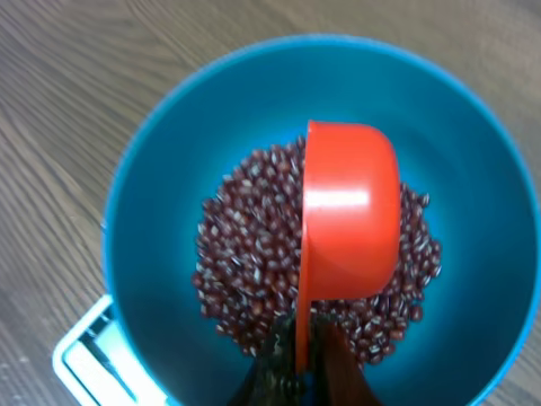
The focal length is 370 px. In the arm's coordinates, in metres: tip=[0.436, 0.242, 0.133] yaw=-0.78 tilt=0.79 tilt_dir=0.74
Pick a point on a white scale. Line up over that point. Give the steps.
White scale: at (99, 371)
Spot straight below the gripper: (304, 337)
Error right in the image ~ -0.113 m
Error up in the image ~ -0.018 m
Image right, in the arm's axes = (cos(yaw), sin(yaw)) = (cos(-0.78), sin(-0.78)) = (0.711, -0.703)
Image up, in the arm's axes = (-sin(yaw), cos(yaw)) = (0.703, 0.711)
Move = error right * image right + error up * image up = -0.113 * (0.711, -0.703) + (-0.018) * (0.703, 0.711) = (-0.093, 0.067) m
New position = tip + move = (0.436, 0.242) + (-0.093, 0.067) = (0.343, 0.309) m
Distance to move = sqrt((-0.093)**2 + 0.067**2) = 0.115 m
Lined up to begin with (within 0.02 m)? 0.115 >= 0.02, so no
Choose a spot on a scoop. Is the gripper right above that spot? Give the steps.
Scoop: at (351, 203)
Spot straight below the gripper: (304, 337)
Error right in the image ~ 0.009 m
Error up in the image ~ 0.035 m
Image right, in the arm's axes = (cos(yaw), sin(yaw)) = (cos(-0.78), sin(-0.78)) = (0.711, -0.703)
Image up, in the arm's axes = (-sin(yaw), cos(yaw)) = (0.703, 0.711)
Move = error right * image right + error up * image up = 0.009 * (0.711, -0.703) + 0.035 * (0.703, 0.711) = (0.031, 0.019) m
New position = tip + move = (0.436, 0.242) + (0.031, 0.019) = (0.467, 0.261) m
Distance to move = sqrt(0.031**2 + 0.019**2) = 0.036 m
Lined up (within 0.02 m)? 0.036 >= 0.02, so no
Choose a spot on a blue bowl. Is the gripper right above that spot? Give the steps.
Blue bowl: at (333, 78)
Spot straight below the gripper: (304, 337)
Error right in the image ~ 0.011 m
Error up in the image ~ 0.122 m
Image right, in the arm's axes = (cos(yaw), sin(yaw)) = (cos(-0.78), sin(-0.78)) = (0.711, -0.703)
Image up, in the arm's axes = (-sin(yaw), cos(yaw)) = (0.703, 0.711)
Move = error right * image right + error up * image up = 0.011 * (0.711, -0.703) + 0.122 * (0.703, 0.711) = (0.094, 0.079) m
New position = tip + move = (0.436, 0.242) + (0.094, 0.079) = (0.530, 0.321) m
Distance to move = sqrt(0.094**2 + 0.079**2) = 0.123 m
Lined up (within 0.02 m)? 0.123 >= 0.02, so no
